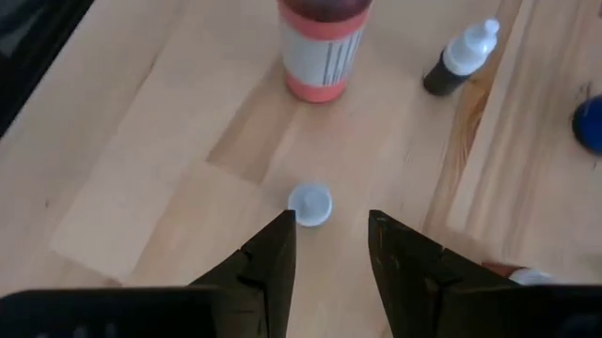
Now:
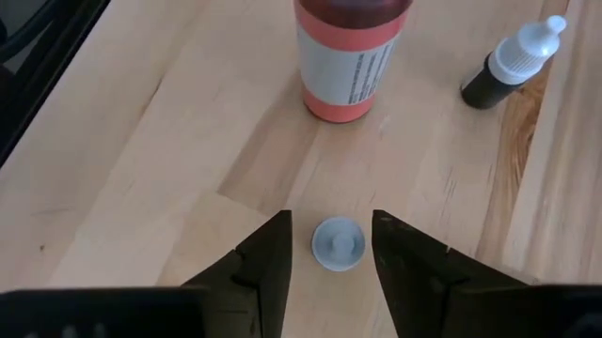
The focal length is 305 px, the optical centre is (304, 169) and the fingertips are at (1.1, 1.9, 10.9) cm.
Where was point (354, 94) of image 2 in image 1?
[327, 78]
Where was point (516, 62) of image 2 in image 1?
[464, 57]
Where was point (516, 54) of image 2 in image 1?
[464, 51]
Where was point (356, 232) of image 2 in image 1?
[326, 193]
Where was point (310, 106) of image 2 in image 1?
[291, 87]
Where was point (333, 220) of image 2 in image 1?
[308, 184]
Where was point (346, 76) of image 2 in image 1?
[320, 62]
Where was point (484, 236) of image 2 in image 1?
[434, 203]
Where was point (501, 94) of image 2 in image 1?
[455, 84]
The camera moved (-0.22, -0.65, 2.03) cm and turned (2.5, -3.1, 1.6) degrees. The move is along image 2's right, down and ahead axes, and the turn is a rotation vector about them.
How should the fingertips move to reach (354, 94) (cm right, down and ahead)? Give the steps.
Match in image 1: (327, 78)
Lens distortion: small
Without the rotation = (327, 78) rotated by (-2.5, 3.1, -1.6) degrees = (341, 91)
Disparity in x = 341 − 354 = -13 px
Pixels from centre = 341 − 304 = 37 px
Depth = (focal length × move right − pixels from centre × move ahead) ÷ disparity = (305 × (-0.22) − 37 × 2.03) ÷ (-13) = (-67.1 − 75.11) ÷ (-13) = -142.21 ÷ (-13) = 10.9 cm
Right of the camera = (x − centre x) × depth ÷ focal length = (354 − 304) × 10.9 ÷ 305 = 1.8 cm
Down from the camera = (y − centre y) × depth ÷ focal length = (94 − 169) × 10.9 ÷ 305 = -2.7 cm
Offset = (right, down, depth) − fingertips = (1.8, -2.7, 10.9) − (1.1, 1.9, 10.9) = (0.7, -4.6, 0.0) cm
Between the fingers? no
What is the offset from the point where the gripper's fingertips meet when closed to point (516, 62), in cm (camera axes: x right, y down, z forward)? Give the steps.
Match in image 1: (464, 57)
Lens distortion: small
Without the rotation = (464, 57) rotated by (-2.5, 3.1, -1.6) degrees = (480, 64)
Disparity in x = 480 − 516 = -36 px
Pixels from centre = 480 − 304 = 176 px
Depth = (focal length × move right − pixels from centre × move ahead) ÷ disparity = (305 × (-0.22) − 176 × 2.03) ÷ (-36) = (-67.1 − 357.28) ÷ (-36) = -424.38 ÷ (-36) = 11.8 cm
Right of the camera = (x − centre x) × depth ÷ focal length = (516 − 304) × 11.8 ÷ 305 = 8.2 cm
Down from the camera = (y − centre y) × depth ÷ focal length = (62 − 169) × 11.8 ÷ 305 = -4.1 cm
Offset = (right, down, depth) − fingertips = (8.2, -4.1, 11.8) − (1.1, 1.9, 10.9) = (7.1, -6.0, 0.9) cm
Between the fingers? no
